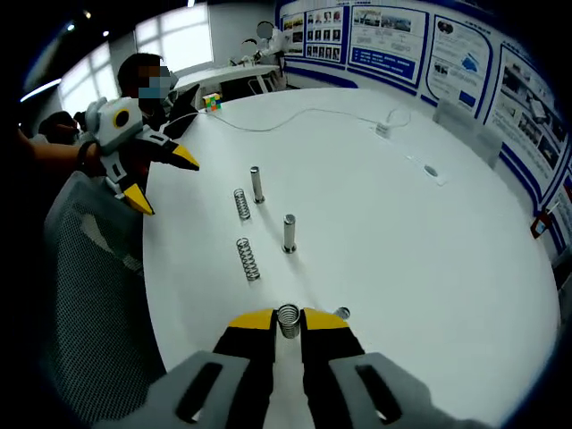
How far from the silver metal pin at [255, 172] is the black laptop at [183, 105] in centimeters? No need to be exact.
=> 48 cm
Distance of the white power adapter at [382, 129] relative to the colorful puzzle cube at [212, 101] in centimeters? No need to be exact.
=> 58 cm
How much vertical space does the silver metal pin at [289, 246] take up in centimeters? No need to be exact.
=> 6 cm
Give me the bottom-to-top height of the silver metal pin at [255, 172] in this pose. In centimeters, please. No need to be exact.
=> 6 cm
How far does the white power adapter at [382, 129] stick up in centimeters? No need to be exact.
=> 3 cm
